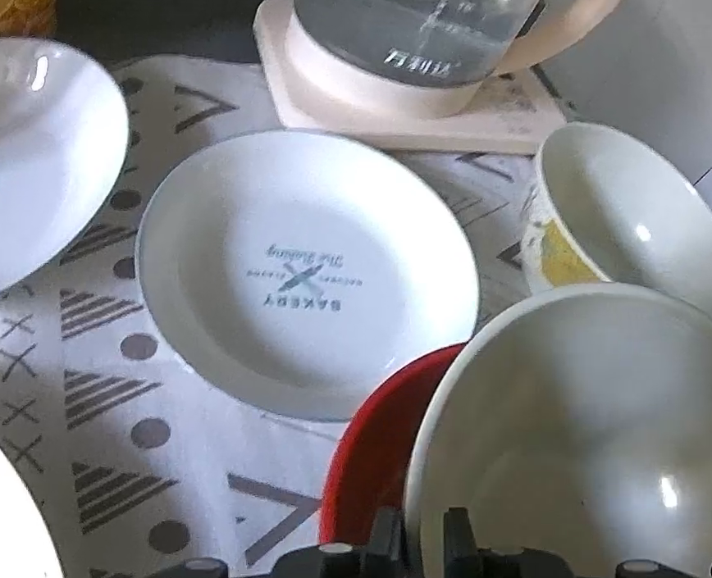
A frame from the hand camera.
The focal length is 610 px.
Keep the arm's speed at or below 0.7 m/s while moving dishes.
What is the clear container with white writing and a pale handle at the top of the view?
It is a glass kettle.
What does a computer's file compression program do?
It makes files take up less storage space by encoding their data more efficiently.
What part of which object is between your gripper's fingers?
A white bowl's rim
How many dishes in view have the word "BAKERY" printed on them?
One
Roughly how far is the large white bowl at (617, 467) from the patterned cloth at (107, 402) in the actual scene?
Around 8.6 in.
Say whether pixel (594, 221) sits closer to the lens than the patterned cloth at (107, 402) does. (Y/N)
N.
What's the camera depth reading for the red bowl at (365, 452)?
Around 8.3 in.
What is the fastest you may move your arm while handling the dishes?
You may move your arm at up to 0.7 m/s.
